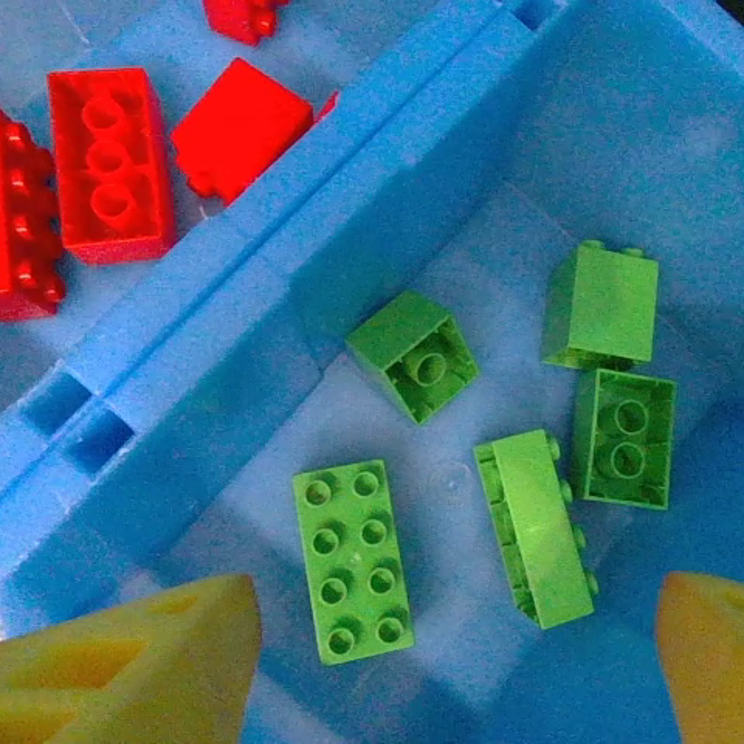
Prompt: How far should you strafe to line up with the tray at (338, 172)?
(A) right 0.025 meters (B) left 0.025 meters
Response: B

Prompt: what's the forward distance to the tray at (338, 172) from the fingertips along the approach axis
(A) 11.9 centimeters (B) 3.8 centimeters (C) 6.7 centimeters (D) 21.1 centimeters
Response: C

